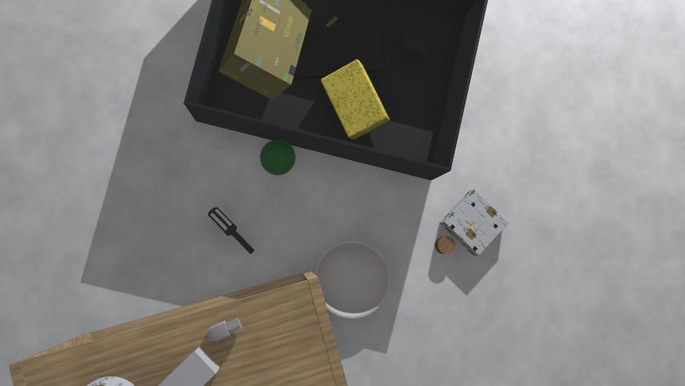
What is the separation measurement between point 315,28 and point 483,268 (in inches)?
19.28

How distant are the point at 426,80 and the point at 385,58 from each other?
0.079m

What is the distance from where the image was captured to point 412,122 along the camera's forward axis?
3.331 ft

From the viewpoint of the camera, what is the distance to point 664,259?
103.6cm

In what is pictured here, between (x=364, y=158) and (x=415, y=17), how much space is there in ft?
0.886

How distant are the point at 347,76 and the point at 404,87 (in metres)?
0.114

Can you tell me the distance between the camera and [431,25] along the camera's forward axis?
3.395ft

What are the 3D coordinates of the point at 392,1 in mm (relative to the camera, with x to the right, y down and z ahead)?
(86, -325, 1033)

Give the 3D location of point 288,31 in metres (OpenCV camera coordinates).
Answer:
(-0.082, -0.247, 0.925)

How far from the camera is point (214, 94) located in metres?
0.988

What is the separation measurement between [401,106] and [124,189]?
472mm

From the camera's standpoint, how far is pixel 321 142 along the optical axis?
36.00 inches

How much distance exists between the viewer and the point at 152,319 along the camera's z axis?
3.070 ft

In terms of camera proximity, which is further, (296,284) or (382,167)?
(382,167)

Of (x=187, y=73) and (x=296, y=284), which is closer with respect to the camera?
(x=296, y=284)

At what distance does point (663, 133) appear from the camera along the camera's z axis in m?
1.059

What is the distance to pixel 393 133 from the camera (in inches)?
39.78

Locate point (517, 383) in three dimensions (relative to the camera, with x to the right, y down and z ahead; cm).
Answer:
(28.7, 31.1, 99.2)

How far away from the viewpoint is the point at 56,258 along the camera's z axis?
0.943 m

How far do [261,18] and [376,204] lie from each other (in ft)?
1.131
